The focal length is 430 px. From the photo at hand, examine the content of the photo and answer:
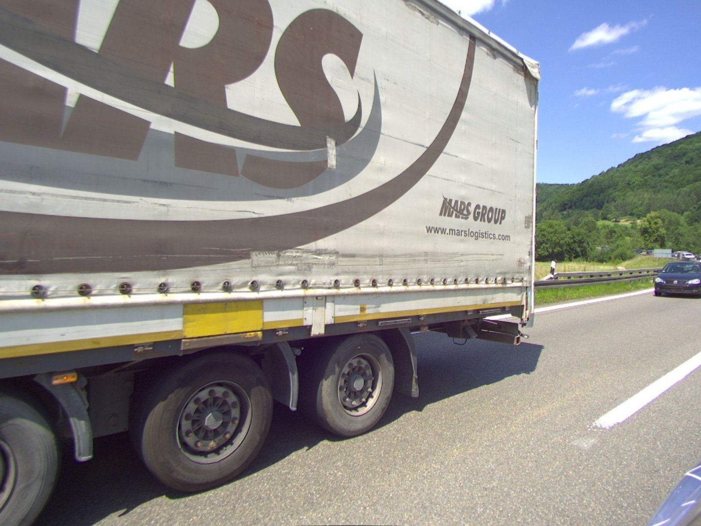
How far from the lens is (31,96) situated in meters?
2.10

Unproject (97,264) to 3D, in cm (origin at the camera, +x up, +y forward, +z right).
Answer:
(-1, 233, -135)

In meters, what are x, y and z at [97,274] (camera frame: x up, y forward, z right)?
(-0.06, 2.33, -1.35)

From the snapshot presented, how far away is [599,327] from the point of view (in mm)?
9315

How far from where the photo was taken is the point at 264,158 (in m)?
2.97

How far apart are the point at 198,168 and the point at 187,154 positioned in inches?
4.1

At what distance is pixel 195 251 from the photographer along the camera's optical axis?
266 cm

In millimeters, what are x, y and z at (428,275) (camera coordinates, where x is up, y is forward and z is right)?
(-114, 4171, 749)

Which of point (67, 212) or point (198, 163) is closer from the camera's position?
point (67, 212)

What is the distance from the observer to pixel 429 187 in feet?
13.7

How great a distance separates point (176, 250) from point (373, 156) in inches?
71.5

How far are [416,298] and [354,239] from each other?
93cm

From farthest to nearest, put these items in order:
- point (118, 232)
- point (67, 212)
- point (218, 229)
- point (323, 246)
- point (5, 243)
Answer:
point (323, 246) → point (218, 229) → point (118, 232) → point (67, 212) → point (5, 243)

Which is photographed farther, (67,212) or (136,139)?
(136,139)

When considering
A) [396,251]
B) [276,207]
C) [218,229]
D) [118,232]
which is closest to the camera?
[118,232]

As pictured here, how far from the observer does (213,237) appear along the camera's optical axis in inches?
108

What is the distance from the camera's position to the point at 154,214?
2.52m

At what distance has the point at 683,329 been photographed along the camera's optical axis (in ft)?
30.2

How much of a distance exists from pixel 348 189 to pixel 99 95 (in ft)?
5.84

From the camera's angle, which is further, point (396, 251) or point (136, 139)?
point (396, 251)

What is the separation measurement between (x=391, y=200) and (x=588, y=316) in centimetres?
963

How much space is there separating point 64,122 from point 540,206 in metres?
5.26

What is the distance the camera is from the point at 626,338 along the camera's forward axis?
322 inches
